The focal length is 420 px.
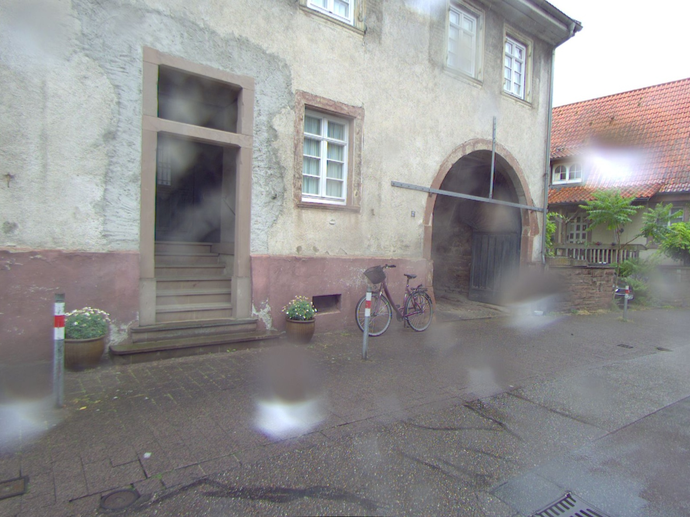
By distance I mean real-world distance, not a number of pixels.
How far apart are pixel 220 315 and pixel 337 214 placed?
2.47 meters

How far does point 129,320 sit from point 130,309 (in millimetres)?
126

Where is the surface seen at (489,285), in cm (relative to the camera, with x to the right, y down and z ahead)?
(396, 71, 1167)

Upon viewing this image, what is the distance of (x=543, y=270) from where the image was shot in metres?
11.2

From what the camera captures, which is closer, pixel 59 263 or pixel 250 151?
pixel 59 263

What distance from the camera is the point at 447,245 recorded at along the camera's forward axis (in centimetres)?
1299

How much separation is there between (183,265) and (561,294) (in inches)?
391

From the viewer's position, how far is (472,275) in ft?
39.4

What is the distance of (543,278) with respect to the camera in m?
11.3

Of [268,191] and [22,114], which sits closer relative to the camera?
[22,114]

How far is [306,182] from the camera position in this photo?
713cm

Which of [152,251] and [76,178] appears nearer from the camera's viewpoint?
[76,178]

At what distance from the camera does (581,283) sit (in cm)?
1203

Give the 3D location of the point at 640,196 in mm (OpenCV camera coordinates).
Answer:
(11491, -2327, 16536)

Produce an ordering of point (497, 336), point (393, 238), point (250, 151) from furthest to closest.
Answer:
point (393, 238)
point (497, 336)
point (250, 151)

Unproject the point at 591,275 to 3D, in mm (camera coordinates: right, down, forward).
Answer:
(7152, 471, 12340)

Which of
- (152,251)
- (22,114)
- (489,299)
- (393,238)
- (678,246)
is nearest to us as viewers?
(22,114)

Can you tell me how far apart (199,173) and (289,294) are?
109 inches

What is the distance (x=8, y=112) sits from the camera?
450 centimetres

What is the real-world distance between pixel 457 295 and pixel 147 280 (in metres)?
9.11

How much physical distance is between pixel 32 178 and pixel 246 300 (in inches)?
114

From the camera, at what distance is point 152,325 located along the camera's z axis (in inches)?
210

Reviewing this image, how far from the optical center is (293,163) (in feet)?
21.6
